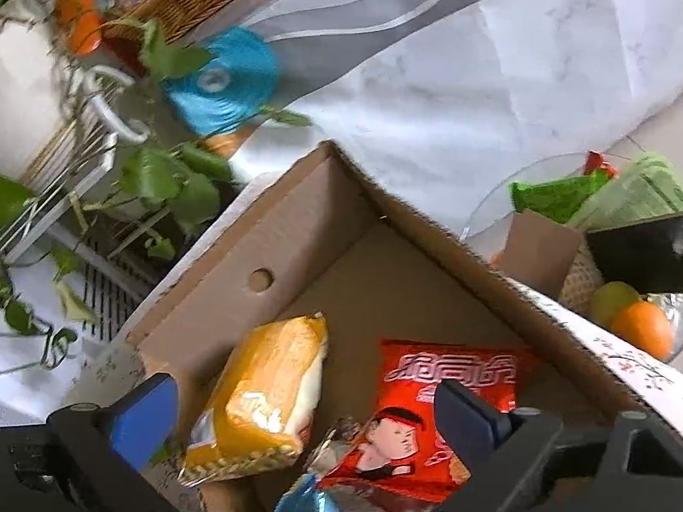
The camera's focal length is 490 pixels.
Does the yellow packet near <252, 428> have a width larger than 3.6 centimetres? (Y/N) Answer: Y
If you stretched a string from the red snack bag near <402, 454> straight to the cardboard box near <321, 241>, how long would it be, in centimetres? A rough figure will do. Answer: My estimate is 17 centimetres.
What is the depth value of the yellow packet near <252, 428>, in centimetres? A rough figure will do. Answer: Somewhere near 23 centimetres.
